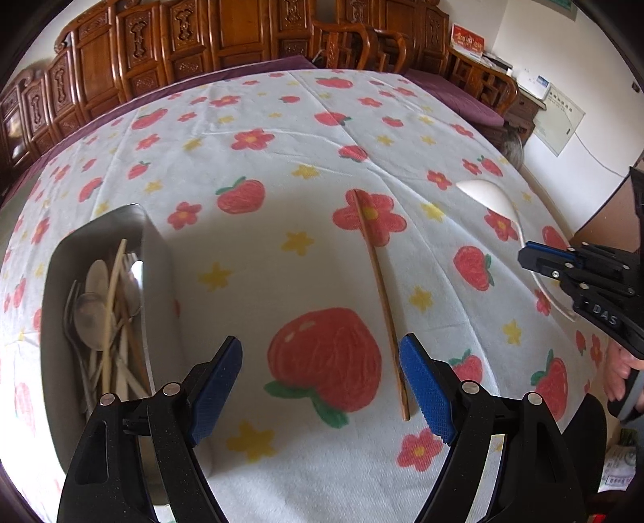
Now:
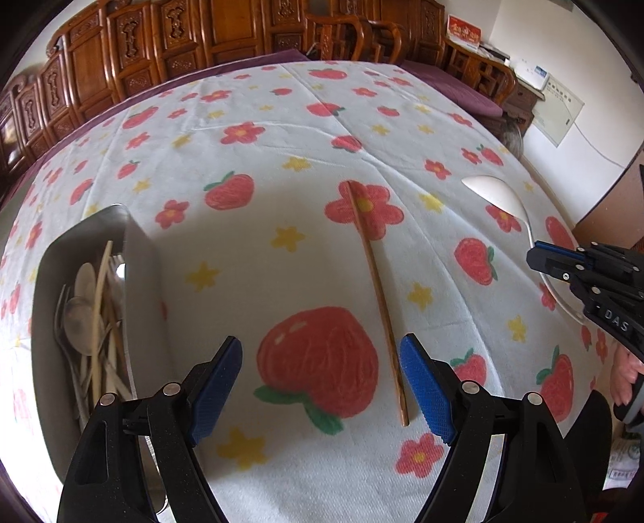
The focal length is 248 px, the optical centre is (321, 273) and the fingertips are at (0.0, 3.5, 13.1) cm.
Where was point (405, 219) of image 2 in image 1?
[408, 227]
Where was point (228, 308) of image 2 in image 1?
[240, 308]
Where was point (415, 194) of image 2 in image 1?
[418, 204]
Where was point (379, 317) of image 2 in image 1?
[382, 318]
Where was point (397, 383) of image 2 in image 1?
[398, 379]
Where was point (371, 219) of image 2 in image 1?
[376, 227]
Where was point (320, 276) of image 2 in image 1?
[328, 279]
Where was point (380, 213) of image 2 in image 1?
[384, 221]
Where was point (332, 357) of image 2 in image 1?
[339, 355]
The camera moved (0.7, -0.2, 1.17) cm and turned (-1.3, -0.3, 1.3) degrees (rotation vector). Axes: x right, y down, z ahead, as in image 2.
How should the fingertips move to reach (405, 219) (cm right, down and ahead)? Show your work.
In image 1: (408, 227)
Lens distortion: small
With the camera's turn undone = (408, 227) rotated by (1.3, 0.3, -1.3) degrees = (409, 219)
Shift in x = 409 - 405 = 4 px, too small to triangulate
Estimated depth ≈ 21.2 cm
Right of the camera ≈ 7.6 cm
Down from the camera ≈ -5.0 cm
Offset = (right, down, depth) - fingertips = (7.6, -5.0, 21.2) - (0.0, 3.5, 13.1) = (7.6, -8.5, 8.1) cm
Between the fingers? no
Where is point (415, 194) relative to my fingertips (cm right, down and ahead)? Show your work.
In image 1: (418, 204)
Lens distortion: small
With the camera's turn undone = (418, 204) rotated by (1.3, 0.3, -1.3) degrees = (418, 196)
Shift in x = 418 - 415 = 3 px, too small to triangulate
Estimated depth ≈ 22.8 cm
Right of the camera ≈ 9.5 cm
Down from the camera ≈ -8.0 cm
Offset = (right, down, depth) - fingertips = (9.5, -8.0, 22.8) - (0.0, 3.5, 13.1) = (9.5, -11.5, 9.7) cm
Between the fingers? no
